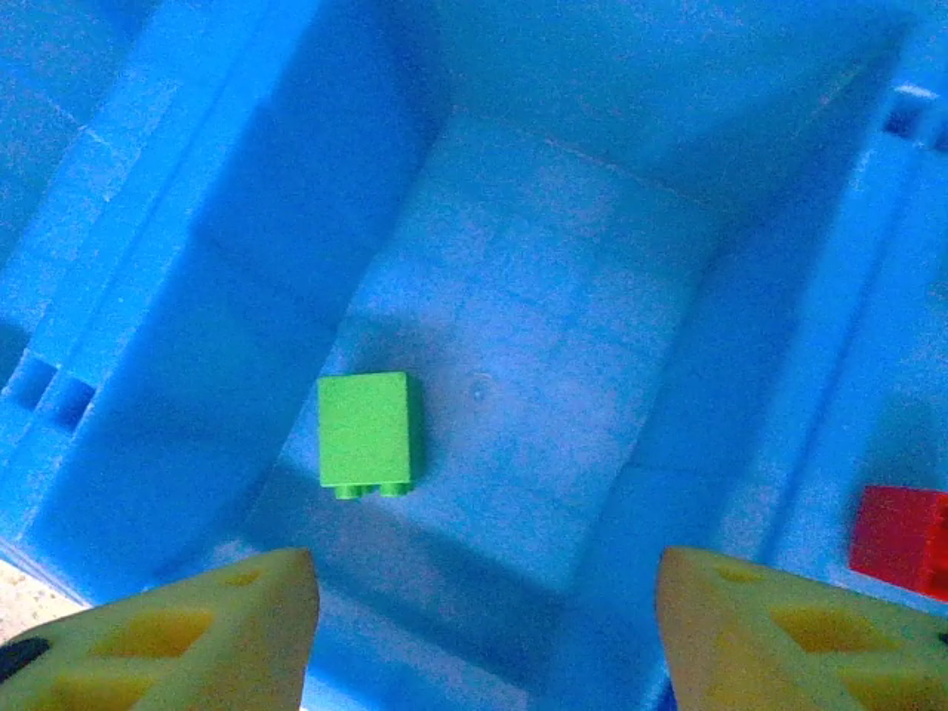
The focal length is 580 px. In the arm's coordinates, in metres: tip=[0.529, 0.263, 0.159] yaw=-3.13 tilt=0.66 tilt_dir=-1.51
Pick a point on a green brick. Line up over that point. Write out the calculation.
Green brick: pixel (365, 430)
Where the gripper would land: (497, 520)
Error right in the image ≈ -0.045 m
Error up in the image ≈ 0.033 m
Image right, in the arm's axes = (cos(yaw), sin(yaw)) = (cos(-3.13), sin(-3.13)) = (-1.000, -0.012)
Image up, in the arm's axes = (-sin(yaw), cos(yaw)) = (0.012, -1.000)
Move = error right * image right + error up * image up = -0.045 * (-1.000, -0.012) + 0.033 * (0.012, -1.000) = (0.045, -0.032) m
New position = tip + move = (0.529, 0.263) + (0.045, -0.032) = (0.574, 0.231) m
Distance to move = sqrt(0.045^2 + (-0.032)^2) = 0.055 m
Lined up to begin with (within 0.02 m)? 0.055 >= 0.02, so no
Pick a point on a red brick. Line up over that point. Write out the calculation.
Red brick: pixel (904, 536)
Where the gripper would land: (497, 520)
Error right in the image ≈ 0.132 m
Error up in the image ≈ -0.005 m
Image right, in the arm's axes = (cos(yaw), sin(yaw)) = (cos(-3.13), sin(-3.13)) = (-1.000, -0.012)
Image up, in the arm's axes = (-sin(yaw), cos(yaw)) = (0.012, -1.000)
Move = error right * image right + error up * image up = 0.132 * (-1.000, -0.012) + (-0.005) * (0.012, -1.000) = (-0.132, 0.003) m
New position = tip + move = (0.529, 0.263) + (-0.132, 0.003) = (0.397, 0.266) m
Distance to move = sqrt((-0.132)^2 + 0.003^2) = 0.132 m
Lined up to begin with (within 0.02 m)? 0.132 >= 0.02, so no
